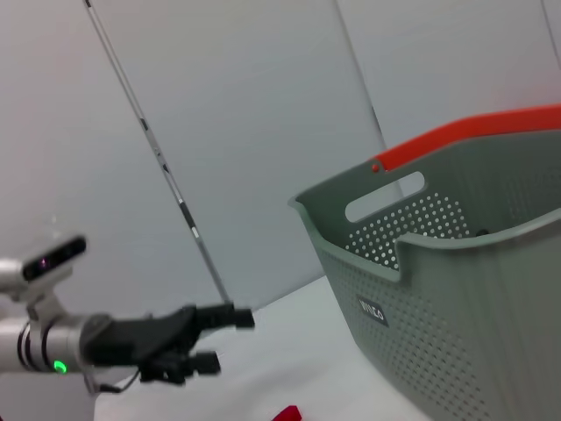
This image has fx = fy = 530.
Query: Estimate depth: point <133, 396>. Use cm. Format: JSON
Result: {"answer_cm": 76.8}
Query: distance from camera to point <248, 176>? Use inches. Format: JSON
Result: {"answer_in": 34.3}
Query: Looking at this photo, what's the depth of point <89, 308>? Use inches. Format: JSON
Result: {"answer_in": 32.8}
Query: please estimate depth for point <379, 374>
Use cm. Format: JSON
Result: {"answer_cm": 57.4}
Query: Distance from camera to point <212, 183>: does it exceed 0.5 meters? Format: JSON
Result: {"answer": true}
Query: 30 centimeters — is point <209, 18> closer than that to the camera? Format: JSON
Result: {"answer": false}
